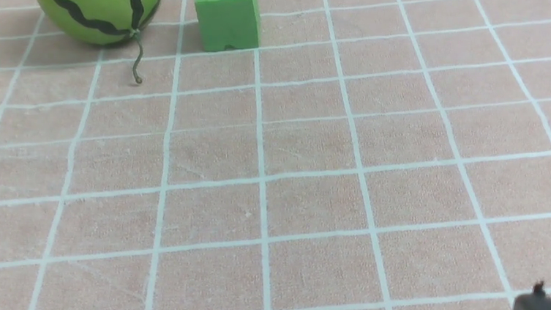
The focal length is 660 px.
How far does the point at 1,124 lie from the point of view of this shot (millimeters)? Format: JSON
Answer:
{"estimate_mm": 372}
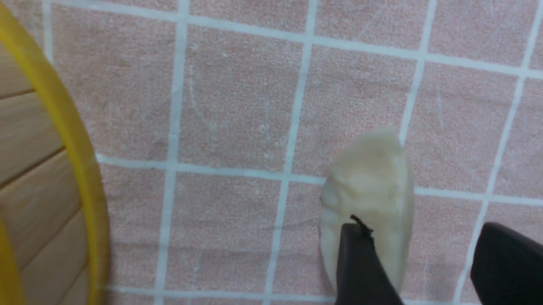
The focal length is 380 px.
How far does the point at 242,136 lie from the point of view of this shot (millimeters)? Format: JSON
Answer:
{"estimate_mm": 144}
